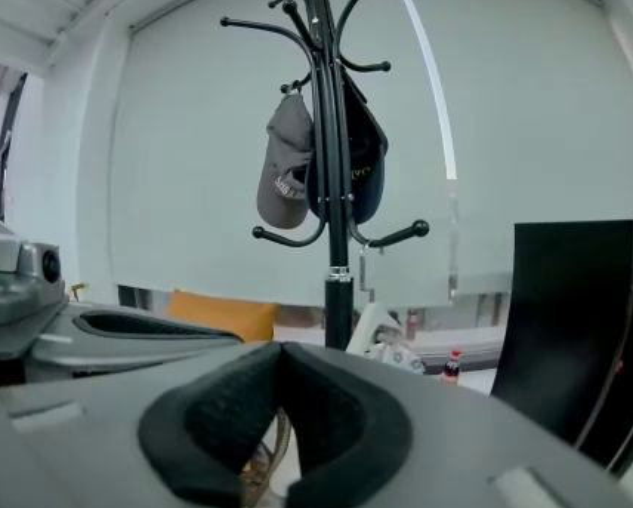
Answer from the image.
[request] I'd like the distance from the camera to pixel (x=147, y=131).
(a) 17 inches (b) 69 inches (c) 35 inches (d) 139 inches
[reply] (c) 35 inches
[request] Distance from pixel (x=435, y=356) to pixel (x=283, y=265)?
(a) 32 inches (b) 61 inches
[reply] (a) 32 inches
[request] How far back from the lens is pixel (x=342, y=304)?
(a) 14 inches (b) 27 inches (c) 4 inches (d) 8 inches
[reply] (a) 14 inches
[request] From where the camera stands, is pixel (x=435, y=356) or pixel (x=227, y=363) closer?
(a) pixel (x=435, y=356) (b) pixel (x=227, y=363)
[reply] (b) pixel (x=227, y=363)
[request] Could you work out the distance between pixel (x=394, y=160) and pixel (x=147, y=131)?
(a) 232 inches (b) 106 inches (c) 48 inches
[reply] (c) 48 inches
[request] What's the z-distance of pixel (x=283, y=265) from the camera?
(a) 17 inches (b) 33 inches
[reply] (b) 33 inches
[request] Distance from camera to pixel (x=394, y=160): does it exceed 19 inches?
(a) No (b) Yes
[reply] (b) Yes
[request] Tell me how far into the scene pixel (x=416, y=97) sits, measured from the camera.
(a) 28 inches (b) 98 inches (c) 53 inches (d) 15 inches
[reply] (a) 28 inches
